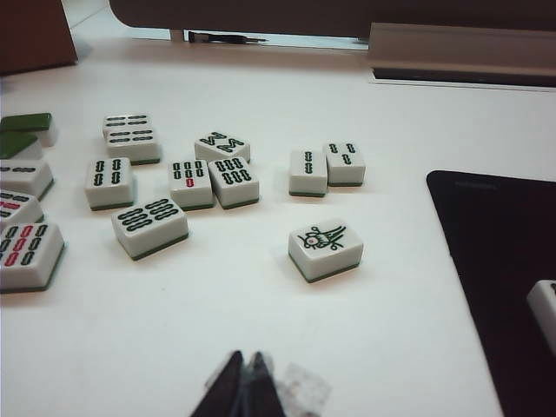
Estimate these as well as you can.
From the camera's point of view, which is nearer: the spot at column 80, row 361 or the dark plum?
Not in frame.
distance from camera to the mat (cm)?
29.6
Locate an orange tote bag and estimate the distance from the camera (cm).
Not in the image.
